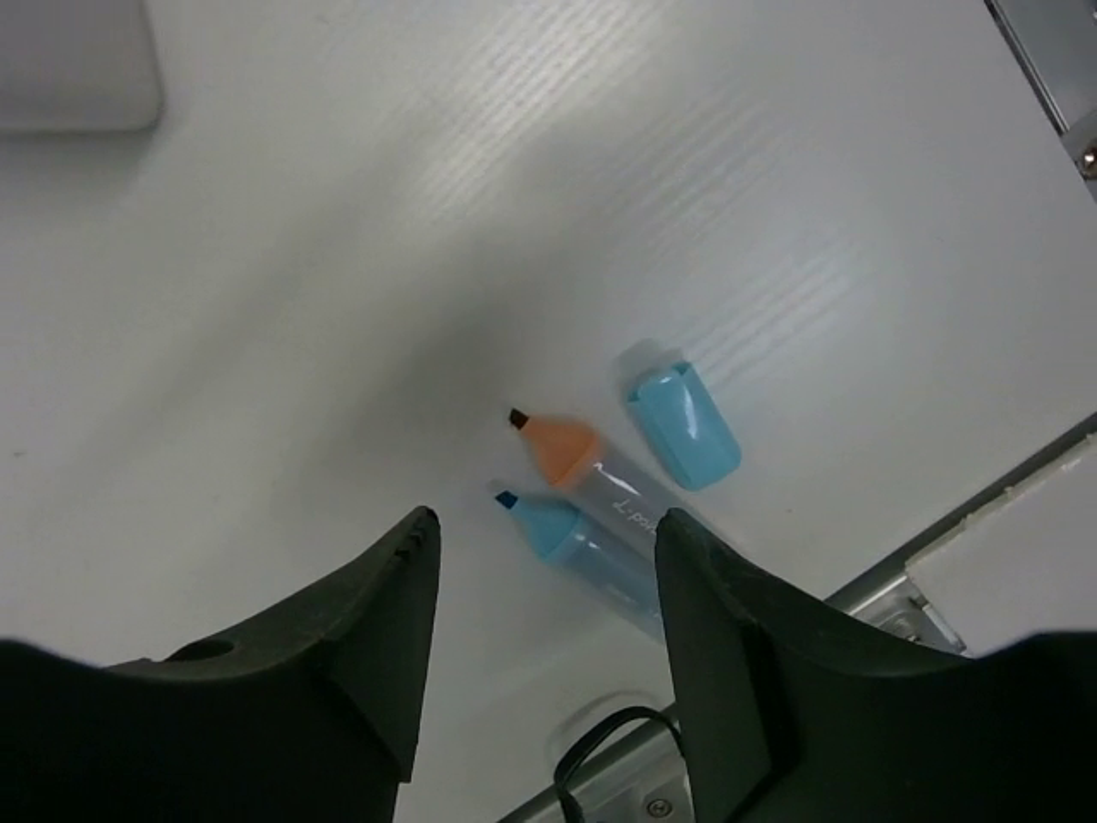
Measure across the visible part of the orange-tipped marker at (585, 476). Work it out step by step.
True span: about 2.2 cm
Endpoints: (569, 498), (609, 446)
Span in the image = sqrt((609 - 569)^2 + (498 - 446)^2) = 66 px
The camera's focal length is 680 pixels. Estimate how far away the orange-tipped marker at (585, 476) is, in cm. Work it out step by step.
Depth = focal length * true span / span in the image = 680 * 2.2 / 66 = 22.7 cm
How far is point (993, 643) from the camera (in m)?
0.25
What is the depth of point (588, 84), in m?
0.19
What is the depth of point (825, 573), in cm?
25.0
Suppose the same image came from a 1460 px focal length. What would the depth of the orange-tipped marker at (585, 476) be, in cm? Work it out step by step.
Depth = focal length * true span / span in the image = 1460 * 2.2 / 66 = 48.7 cm
